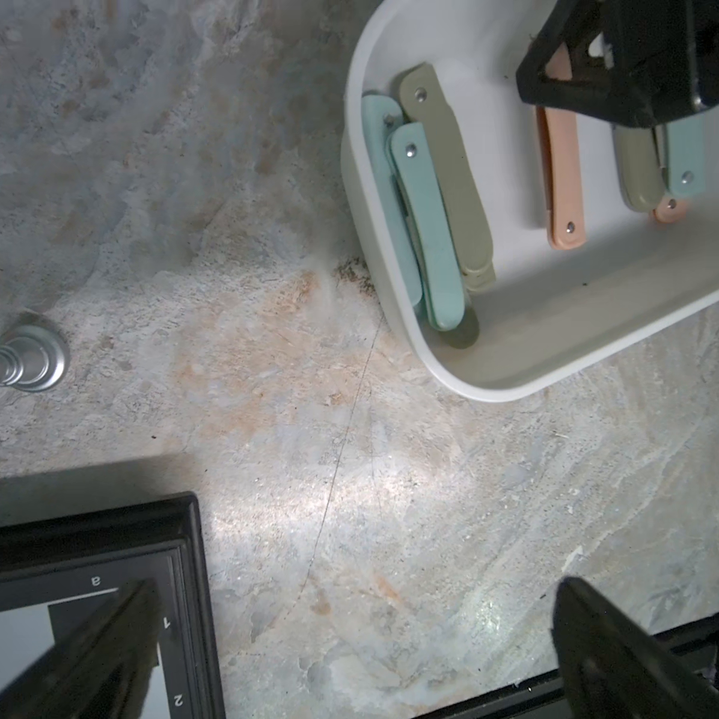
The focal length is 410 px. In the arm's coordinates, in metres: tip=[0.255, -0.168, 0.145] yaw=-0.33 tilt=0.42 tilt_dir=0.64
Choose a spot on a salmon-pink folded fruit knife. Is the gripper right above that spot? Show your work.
Salmon-pink folded fruit knife: at (562, 181)
Where the gripper would land: (292, 430)
Offset right in the image ≈ 0.147 m
Offset up in the image ≈ 0.127 m
Image right, in the arm's axes = (cos(yaw), sin(yaw)) = (cos(-0.33), sin(-0.33)) = (0.946, -0.324)
Image up, in the arm's axes = (-sin(yaw), cos(yaw)) = (0.324, 0.946)
Move = offset right * image right + offset up * image up = 0.147 * (0.946, -0.324) + 0.127 * (0.324, 0.946) = (0.180, 0.073) m
Goal = tip + move = (0.255, -0.168) + (0.180, 0.073) = (0.435, -0.095) m
Length of the move = sqrt(0.180^2 + 0.073^2) = 0.194 m
Lined up (within 0.02 m)? 0.194 >= 0.02, so no
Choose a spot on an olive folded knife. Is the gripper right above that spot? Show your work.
Olive folded knife: at (638, 171)
Where the gripper would land: (292, 430)
Offset right in the image ≈ 0.208 m
Offset up in the image ≈ 0.140 m
Image right, in the arm's axes = (cos(yaw), sin(yaw)) = (cos(-0.33), sin(-0.33)) = (0.946, -0.324)
Image up, in the arm's axes = (-sin(yaw), cos(yaw)) = (0.324, 0.946)
Move = offset right * image right + offset up * image up = 0.208 * (0.946, -0.324) + 0.140 * (0.324, 0.946) = (0.242, 0.065) m
Goal = tip + move = (0.255, -0.168) + (0.242, 0.065) = (0.497, -0.103) m
Length of the move = sqrt(0.242^2 + 0.065^2) = 0.251 m
Lined up (within 0.02 m)? 0.251 >= 0.02, so no
